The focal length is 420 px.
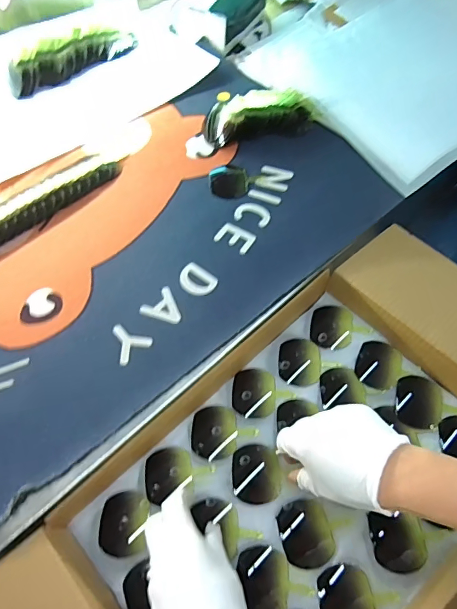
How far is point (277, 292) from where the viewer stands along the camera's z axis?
18.63 inches

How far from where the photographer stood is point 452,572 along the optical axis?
0.364 metres

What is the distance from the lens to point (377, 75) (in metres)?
0.637

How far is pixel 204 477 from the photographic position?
1.433 feet

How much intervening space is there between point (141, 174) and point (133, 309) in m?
0.199

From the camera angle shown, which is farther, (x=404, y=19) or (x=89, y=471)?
(x=404, y=19)

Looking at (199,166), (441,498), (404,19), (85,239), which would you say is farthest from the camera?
(404,19)

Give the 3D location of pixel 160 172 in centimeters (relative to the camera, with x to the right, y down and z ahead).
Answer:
(-9.0, -17.5, 55.9)

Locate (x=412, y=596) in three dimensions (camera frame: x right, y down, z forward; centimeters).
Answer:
(16.4, 26.1, 37.8)

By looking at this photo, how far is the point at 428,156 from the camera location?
0.562 metres

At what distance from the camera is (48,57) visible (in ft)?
2.052

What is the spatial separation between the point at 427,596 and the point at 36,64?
797mm

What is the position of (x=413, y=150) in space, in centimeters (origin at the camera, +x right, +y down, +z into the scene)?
(24.8, -20.6, 56.7)

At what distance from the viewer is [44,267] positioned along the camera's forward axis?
49.0 cm

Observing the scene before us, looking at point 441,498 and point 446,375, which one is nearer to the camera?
point 441,498

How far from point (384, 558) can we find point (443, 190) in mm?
559

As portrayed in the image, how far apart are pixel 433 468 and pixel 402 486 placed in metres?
0.027

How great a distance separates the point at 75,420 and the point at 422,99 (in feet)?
2.038

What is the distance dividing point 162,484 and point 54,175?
402mm

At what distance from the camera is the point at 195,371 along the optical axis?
43.8cm

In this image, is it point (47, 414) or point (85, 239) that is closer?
point (47, 414)

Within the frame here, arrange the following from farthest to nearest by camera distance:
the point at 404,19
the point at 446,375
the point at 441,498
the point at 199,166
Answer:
1. the point at 404,19
2. the point at 199,166
3. the point at 446,375
4. the point at 441,498

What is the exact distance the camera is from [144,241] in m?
0.509
